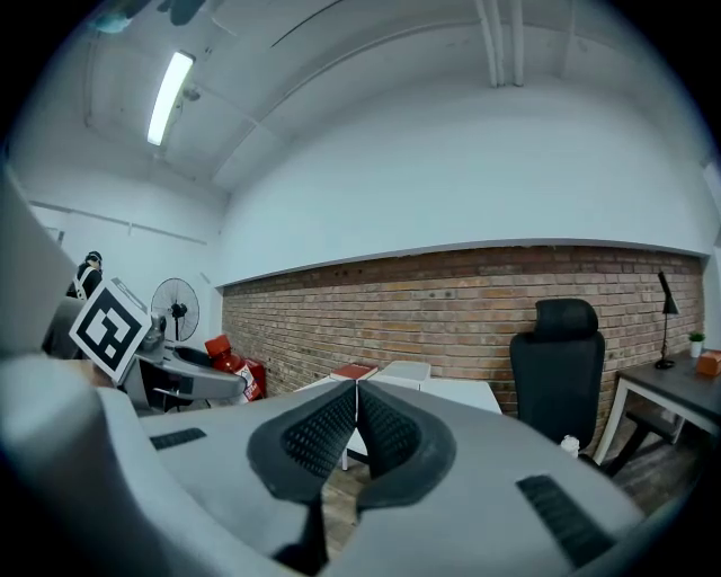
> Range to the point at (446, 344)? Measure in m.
It's roughly 0.794 m from the lens.
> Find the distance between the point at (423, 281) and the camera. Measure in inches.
Approximately 35.0 in.
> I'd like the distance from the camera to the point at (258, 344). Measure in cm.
About 152.8 cm from the camera.
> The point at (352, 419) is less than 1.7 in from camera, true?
no
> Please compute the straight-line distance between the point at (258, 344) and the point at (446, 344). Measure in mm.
1672 mm or so.
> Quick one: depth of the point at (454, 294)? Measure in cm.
I'd estimate 80.6 cm.
